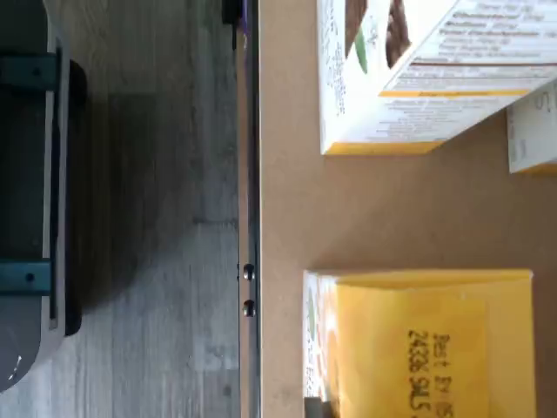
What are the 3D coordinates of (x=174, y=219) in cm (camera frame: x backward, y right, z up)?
(-96.1, -20.4, -0.2)

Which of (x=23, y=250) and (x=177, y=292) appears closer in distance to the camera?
(x=23, y=250)

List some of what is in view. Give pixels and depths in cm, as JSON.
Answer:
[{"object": "tan board", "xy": [365, 218], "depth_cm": 25.1}]

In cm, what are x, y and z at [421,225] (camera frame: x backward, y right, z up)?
(-25.3, 6.6, -0.4)

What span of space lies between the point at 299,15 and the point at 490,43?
0.15 metres

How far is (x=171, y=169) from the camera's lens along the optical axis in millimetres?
968

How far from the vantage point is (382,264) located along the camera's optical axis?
25.0 centimetres

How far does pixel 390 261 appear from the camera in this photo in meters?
0.25

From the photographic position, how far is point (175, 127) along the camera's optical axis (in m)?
0.98

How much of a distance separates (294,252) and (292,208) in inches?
0.81

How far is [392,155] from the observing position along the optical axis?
0.26 meters

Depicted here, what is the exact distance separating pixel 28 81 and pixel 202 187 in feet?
1.34

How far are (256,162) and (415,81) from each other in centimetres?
13.0

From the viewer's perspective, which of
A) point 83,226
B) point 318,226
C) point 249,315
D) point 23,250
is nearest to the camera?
point 318,226

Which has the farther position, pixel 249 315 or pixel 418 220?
pixel 249 315

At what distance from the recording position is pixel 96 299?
93.3cm

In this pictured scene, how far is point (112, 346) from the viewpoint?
0.93 metres

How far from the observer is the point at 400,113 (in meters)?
0.18
